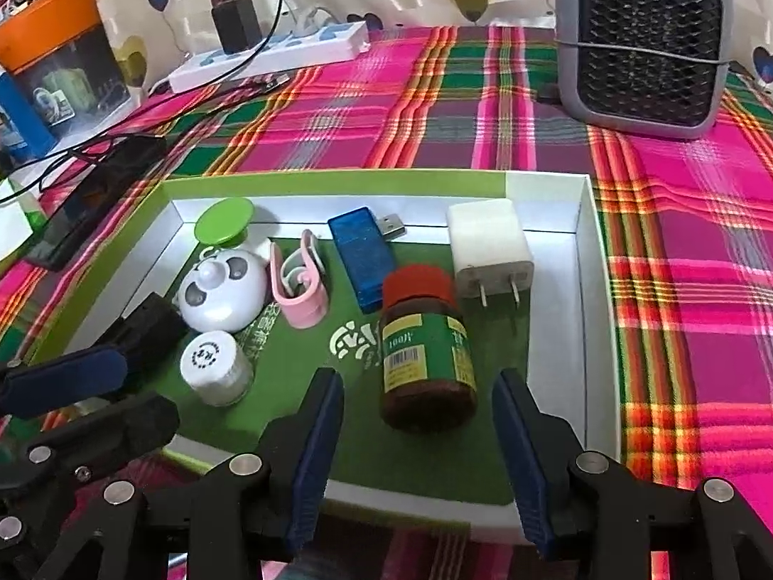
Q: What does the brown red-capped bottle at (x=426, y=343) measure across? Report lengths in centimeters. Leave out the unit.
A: 2.9
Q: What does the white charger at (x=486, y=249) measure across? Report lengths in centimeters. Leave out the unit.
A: 3.2
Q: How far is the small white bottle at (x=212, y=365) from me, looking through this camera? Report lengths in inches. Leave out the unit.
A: 6.0
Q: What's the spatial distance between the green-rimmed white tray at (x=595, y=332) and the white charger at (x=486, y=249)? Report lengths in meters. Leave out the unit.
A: 0.056
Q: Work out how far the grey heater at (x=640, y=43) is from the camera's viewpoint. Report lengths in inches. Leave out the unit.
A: 8.4
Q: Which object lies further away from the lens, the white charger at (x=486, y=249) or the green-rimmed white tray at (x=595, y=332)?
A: white charger
